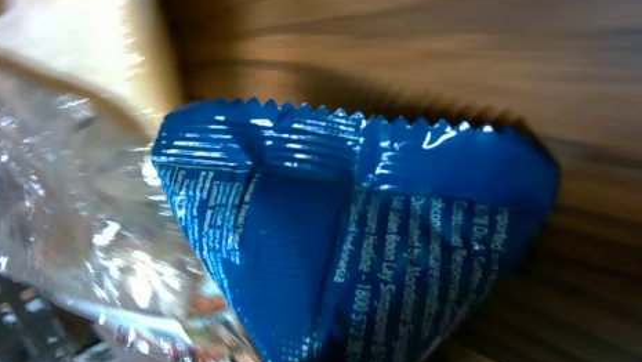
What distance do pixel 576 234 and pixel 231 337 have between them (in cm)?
12.2

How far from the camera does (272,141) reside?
81 mm

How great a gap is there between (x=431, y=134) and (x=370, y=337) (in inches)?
1.29

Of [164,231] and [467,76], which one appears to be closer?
[467,76]

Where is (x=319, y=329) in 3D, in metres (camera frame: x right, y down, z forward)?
(0.000, 0.023, 0.069)

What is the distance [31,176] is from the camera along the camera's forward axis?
0.460ft

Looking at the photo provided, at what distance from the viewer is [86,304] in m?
0.158

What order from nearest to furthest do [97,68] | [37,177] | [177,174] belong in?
[177,174], [97,68], [37,177]

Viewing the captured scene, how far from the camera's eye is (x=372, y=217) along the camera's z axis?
0.073 metres

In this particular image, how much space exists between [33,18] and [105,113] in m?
0.028

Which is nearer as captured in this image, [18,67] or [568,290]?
[568,290]

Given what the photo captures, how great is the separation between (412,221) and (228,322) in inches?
3.85

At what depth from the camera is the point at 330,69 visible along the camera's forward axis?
8.5 cm

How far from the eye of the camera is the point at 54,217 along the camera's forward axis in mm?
144

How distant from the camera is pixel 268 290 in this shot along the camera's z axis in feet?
0.241

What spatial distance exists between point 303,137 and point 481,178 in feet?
0.102

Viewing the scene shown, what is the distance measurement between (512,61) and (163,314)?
5.16 inches

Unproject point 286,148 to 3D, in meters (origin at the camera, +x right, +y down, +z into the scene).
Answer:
(-0.006, -0.006, 0.081)

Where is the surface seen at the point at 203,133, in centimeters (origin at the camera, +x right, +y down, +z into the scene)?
(-2.2, -0.9, 8.4)

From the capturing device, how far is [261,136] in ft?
0.268

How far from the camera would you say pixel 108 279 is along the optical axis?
0.484 ft

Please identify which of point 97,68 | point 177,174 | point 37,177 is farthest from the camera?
point 37,177
